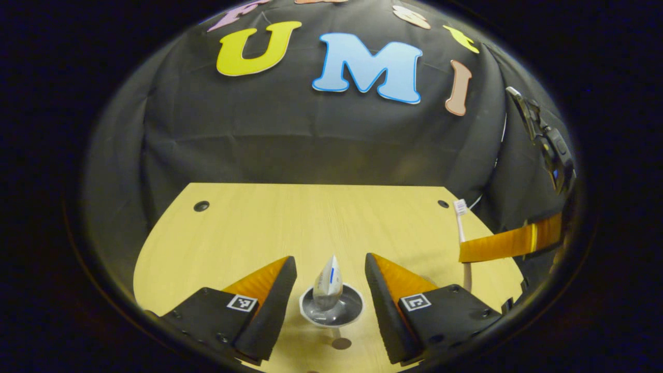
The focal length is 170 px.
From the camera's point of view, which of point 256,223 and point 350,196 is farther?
point 350,196

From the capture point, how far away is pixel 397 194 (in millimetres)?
608

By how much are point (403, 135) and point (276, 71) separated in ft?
1.840

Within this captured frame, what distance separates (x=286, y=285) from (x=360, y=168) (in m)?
0.573

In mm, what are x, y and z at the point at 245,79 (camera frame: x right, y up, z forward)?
(-318, 459, 410)

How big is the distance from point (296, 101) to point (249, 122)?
0.613 ft

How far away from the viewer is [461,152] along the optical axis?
60.8 centimetres

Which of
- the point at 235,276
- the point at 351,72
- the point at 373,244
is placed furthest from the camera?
the point at 351,72

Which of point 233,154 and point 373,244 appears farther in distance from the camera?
point 233,154

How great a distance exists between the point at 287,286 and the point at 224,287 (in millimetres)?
224

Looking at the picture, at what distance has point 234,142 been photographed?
0.517 metres

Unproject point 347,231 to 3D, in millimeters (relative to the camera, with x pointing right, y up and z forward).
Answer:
(40, -124, 401)

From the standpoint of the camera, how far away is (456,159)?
635mm

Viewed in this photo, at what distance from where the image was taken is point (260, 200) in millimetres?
465

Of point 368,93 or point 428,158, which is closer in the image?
point 368,93

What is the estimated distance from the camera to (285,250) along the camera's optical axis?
0.321 m

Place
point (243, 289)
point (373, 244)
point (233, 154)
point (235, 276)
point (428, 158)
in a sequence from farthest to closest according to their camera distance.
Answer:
point (428, 158)
point (233, 154)
point (373, 244)
point (235, 276)
point (243, 289)

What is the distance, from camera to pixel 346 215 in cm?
45.6

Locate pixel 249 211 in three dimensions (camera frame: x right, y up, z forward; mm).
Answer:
(-226, -73, 411)

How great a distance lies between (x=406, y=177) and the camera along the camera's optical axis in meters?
0.674

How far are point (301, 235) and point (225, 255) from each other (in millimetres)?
188

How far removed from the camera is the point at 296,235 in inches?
14.33

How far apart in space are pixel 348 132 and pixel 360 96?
6.50 inches
